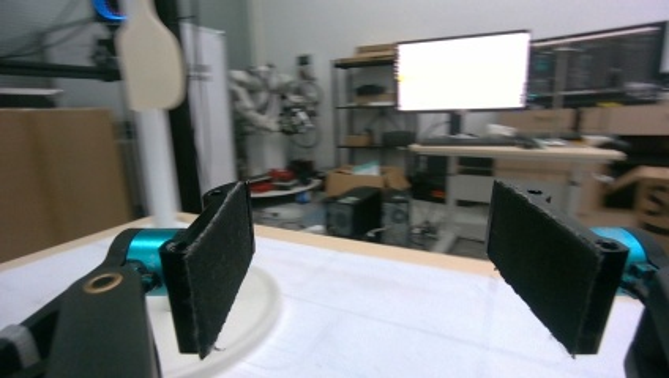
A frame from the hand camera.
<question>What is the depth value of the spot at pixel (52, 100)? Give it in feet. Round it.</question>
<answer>6 ft</answer>
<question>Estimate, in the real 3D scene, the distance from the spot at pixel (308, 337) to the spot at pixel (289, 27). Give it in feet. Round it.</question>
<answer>12 ft</answer>
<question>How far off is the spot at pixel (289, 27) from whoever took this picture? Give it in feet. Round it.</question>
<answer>12 ft</answer>
